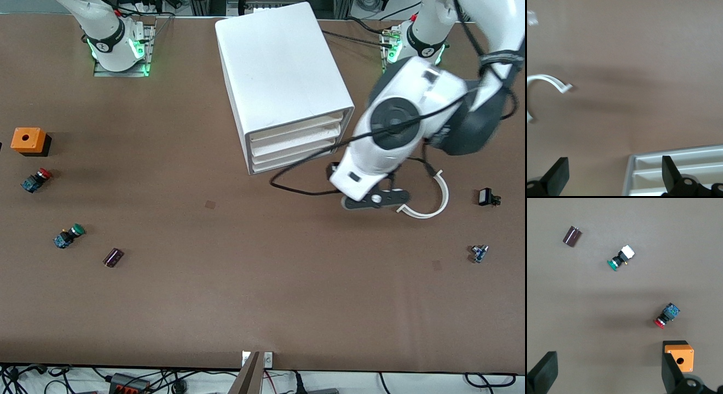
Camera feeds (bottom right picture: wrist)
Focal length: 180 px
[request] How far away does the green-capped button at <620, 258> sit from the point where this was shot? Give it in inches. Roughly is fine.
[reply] Approx. 20 inches
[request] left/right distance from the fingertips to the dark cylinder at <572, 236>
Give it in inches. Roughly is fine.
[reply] 5 inches to the left
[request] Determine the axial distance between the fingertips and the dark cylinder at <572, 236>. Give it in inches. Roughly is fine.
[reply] Approx. 14 inches
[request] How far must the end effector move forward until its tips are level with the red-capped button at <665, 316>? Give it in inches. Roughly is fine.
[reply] Approx. 15 inches
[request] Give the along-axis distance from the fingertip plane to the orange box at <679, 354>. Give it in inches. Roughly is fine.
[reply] Approx. 13 inches
